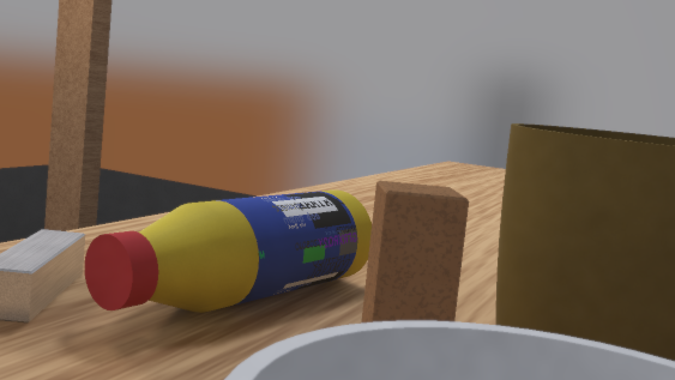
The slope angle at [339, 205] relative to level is 35 deg.
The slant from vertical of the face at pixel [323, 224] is 32 deg.
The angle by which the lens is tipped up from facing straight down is 82 deg.
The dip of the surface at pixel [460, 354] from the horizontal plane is 85 deg.
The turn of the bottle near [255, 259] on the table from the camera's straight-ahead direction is 35 deg.
